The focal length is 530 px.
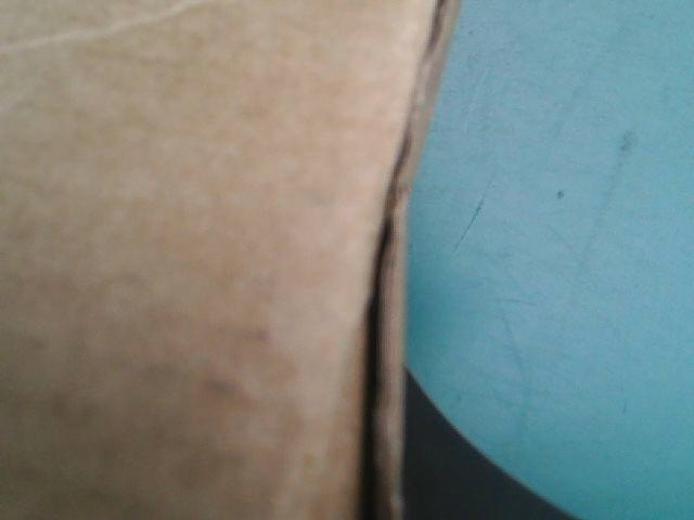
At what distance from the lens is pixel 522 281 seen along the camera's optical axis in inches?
9.85

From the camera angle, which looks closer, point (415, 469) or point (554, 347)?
point (415, 469)

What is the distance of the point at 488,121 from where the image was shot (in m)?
0.249

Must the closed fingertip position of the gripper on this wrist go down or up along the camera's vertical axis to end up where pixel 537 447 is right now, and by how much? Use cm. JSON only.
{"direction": "down", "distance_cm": 6.7}

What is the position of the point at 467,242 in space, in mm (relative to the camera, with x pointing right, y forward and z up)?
(57, 251, -3)

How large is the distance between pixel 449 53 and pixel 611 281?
12.9 cm

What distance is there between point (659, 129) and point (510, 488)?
0.230m

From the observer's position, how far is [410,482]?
6.9 centimetres

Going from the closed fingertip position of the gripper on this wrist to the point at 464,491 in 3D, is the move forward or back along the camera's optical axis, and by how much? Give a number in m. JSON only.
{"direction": "back", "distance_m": 0.057}

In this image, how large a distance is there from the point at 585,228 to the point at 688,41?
3.74 inches

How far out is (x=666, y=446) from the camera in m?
0.248

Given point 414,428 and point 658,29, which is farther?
point 658,29

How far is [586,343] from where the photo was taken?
249 mm

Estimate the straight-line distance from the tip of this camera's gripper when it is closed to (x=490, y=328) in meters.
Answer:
0.146

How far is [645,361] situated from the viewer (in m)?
0.248

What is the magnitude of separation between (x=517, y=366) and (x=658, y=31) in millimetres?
165

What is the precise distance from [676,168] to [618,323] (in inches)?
2.95

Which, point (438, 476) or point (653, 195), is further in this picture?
point (653, 195)

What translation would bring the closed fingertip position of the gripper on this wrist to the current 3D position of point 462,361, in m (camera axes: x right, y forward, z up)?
(0.053, 0.130, -0.027)

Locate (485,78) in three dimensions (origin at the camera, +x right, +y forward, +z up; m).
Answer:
(0.064, 0.248, 0.072)

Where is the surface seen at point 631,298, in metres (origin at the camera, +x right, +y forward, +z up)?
(0.131, 0.247, -0.029)

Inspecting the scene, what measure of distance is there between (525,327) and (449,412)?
0.175 feet

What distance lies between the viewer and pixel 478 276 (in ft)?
0.824

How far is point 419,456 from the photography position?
2.93 inches

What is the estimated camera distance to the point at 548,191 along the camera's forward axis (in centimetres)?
24.8
